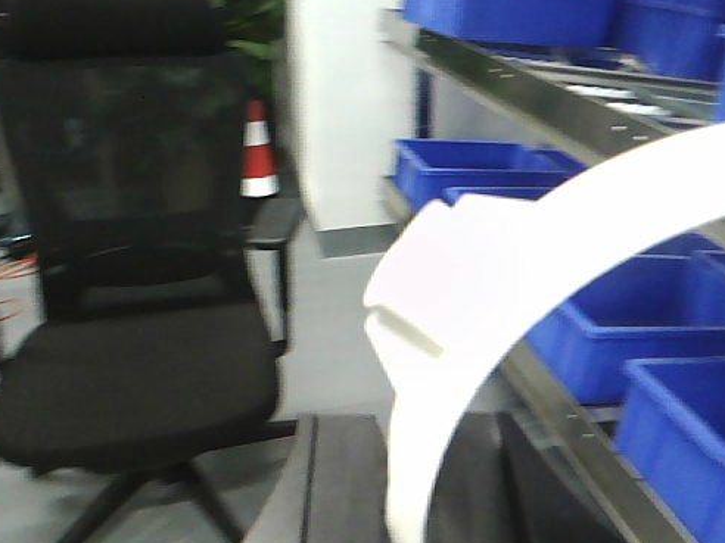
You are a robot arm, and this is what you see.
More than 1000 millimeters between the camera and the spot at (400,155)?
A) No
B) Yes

B)

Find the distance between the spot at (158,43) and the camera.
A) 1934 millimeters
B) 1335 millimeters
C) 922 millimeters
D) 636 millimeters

B)

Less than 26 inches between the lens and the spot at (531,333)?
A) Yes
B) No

B)

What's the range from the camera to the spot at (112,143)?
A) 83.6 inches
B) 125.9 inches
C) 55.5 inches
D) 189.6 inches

C)

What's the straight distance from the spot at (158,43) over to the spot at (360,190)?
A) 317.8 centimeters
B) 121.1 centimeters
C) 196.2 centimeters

B)

